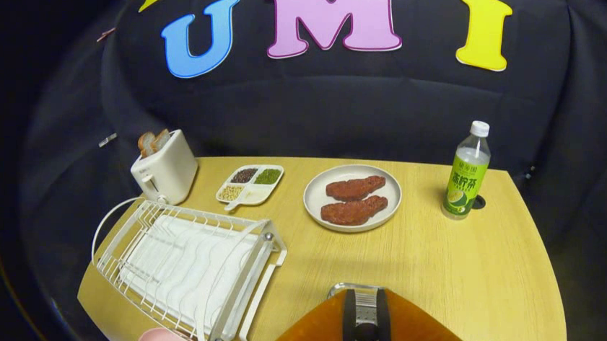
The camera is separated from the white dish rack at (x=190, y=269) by 0.379 m.
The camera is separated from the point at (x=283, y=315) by 0.278 m.
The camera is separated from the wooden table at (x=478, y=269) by 0.263 m.
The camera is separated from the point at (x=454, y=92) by 0.500 m.
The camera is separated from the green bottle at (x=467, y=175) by 0.315 m.
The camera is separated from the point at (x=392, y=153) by 0.645 m.
